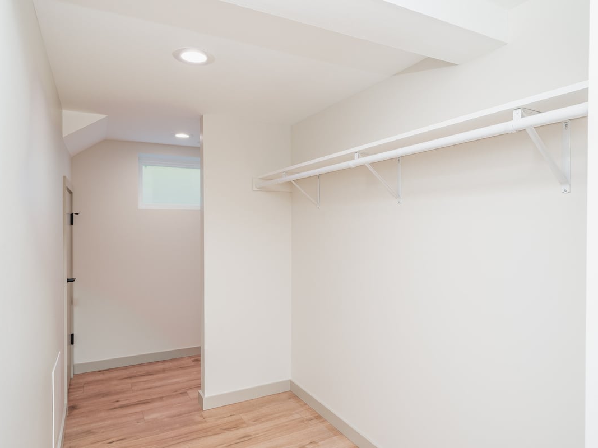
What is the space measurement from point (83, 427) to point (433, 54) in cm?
332

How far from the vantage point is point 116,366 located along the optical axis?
4.18 meters

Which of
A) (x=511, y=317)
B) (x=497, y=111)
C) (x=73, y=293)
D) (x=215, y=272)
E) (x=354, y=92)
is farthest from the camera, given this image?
(x=73, y=293)

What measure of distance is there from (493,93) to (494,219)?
0.56 metres

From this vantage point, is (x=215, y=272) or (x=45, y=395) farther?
(x=215, y=272)

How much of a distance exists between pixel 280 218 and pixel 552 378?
7.81ft

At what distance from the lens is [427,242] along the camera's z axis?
2.13m

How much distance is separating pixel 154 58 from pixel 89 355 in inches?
127

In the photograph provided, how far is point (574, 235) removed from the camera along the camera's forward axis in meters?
1.47

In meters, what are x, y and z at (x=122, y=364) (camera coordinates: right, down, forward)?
(-1.85, 1.47, 4.21)

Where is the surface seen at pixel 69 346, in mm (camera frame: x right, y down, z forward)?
(-2157, 1158, 3794)

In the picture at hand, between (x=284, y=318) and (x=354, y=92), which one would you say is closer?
(x=354, y=92)

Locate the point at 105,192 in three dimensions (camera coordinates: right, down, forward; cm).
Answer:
(-199, -33, 414)

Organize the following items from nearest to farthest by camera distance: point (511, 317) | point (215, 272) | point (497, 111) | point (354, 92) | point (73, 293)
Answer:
point (497, 111) < point (511, 317) < point (354, 92) < point (215, 272) < point (73, 293)

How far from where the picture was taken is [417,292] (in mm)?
2196

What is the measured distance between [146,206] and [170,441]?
249 centimetres

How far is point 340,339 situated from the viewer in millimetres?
2916

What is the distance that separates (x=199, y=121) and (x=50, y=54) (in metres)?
1.43

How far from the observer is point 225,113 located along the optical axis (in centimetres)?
324

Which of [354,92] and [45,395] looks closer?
[45,395]

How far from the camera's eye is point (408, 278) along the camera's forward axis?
226 centimetres

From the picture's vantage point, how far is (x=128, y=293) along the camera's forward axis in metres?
4.27

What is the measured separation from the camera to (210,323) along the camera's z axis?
3266 mm
